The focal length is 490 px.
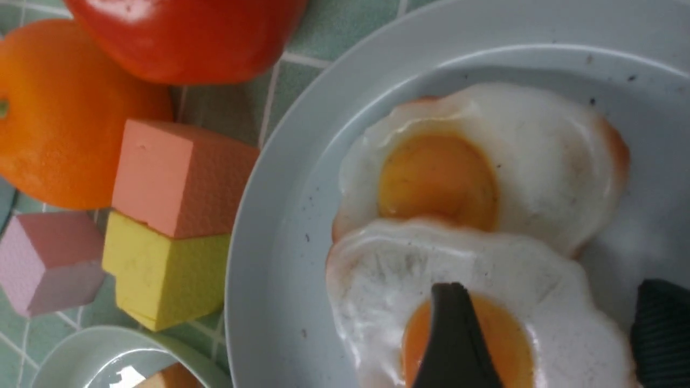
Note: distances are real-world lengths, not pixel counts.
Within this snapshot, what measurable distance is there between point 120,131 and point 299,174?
2.89 inches

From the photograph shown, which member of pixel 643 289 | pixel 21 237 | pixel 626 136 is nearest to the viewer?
pixel 643 289

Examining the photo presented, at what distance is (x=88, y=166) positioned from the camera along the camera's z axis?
188mm

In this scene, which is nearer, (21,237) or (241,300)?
(241,300)

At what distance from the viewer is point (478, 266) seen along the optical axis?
12.8 cm

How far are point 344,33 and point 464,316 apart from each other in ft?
0.39

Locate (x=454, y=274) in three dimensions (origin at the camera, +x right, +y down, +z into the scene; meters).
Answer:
(0.027, 0.019, 0.131)

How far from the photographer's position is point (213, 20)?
5.81 inches

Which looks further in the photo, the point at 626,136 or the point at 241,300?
the point at 241,300

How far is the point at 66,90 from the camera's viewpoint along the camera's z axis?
179mm

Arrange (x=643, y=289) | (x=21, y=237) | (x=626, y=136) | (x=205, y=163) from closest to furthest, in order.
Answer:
(x=643, y=289)
(x=626, y=136)
(x=205, y=163)
(x=21, y=237)

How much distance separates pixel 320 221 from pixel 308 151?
2.5 centimetres

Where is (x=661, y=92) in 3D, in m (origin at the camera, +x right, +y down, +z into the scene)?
(0.078, -0.028, 0.126)

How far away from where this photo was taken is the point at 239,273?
181 mm

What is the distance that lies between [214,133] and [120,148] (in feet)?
0.12

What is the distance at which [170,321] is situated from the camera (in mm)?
188

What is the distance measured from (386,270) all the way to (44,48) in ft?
0.50

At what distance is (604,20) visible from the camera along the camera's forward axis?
0.415 feet

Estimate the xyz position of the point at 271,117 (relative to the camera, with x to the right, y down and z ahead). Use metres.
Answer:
(-0.034, -0.035, 0.198)

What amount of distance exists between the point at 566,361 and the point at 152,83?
18.3cm

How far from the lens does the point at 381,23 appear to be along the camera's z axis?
0.17 m

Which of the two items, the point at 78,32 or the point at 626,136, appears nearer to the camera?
the point at 626,136

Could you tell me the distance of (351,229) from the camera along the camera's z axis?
16.4cm
